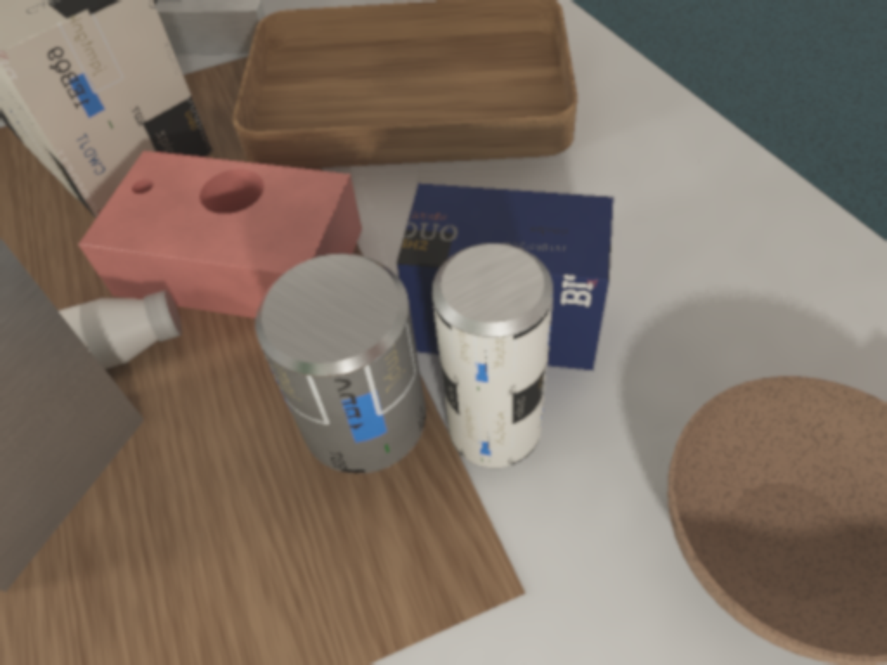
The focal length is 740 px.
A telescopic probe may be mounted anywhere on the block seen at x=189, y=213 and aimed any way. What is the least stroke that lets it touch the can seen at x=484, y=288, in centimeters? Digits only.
10.9
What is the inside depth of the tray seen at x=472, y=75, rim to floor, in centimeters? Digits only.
3.3
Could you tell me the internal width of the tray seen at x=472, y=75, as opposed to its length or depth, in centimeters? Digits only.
16.3
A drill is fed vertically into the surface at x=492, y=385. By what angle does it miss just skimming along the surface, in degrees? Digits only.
0
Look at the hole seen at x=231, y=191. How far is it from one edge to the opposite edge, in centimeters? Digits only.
4.3
